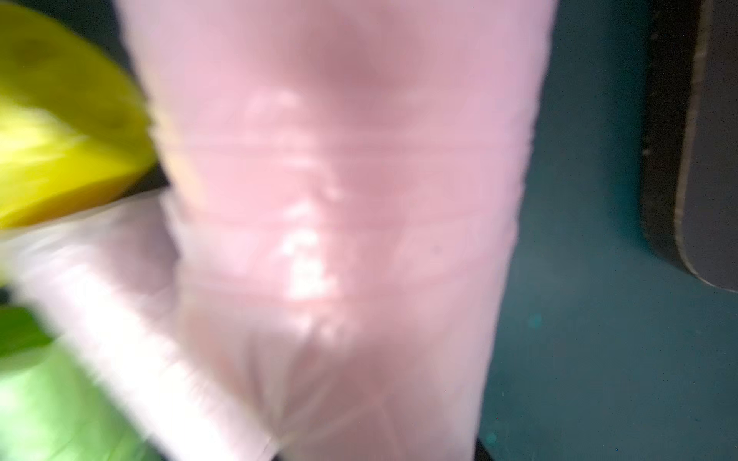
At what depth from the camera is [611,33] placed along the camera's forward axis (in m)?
0.108

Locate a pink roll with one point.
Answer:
(339,199)

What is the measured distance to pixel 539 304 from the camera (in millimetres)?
154

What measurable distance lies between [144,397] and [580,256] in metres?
0.213

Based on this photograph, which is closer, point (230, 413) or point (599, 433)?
point (230, 413)

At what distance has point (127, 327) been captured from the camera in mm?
91

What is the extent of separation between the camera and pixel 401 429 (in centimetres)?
6.7

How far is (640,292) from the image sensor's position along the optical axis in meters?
0.154

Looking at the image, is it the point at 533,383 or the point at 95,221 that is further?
the point at 533,383

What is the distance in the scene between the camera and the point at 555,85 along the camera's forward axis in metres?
0.114

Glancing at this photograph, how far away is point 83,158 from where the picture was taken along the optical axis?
0.258 feet

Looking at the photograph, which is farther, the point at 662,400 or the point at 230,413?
the point at 662,400

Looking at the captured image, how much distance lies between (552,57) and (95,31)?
0.184 metres

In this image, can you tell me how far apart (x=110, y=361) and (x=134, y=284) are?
29 mm

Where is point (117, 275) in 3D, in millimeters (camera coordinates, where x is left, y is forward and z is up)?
(87, 87, -16)

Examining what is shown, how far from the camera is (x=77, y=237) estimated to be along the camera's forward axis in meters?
0.080

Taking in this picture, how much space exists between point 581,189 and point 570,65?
5.5 centimetres

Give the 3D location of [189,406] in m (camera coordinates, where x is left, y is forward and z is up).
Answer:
(0.078, 0.108, -0.070)
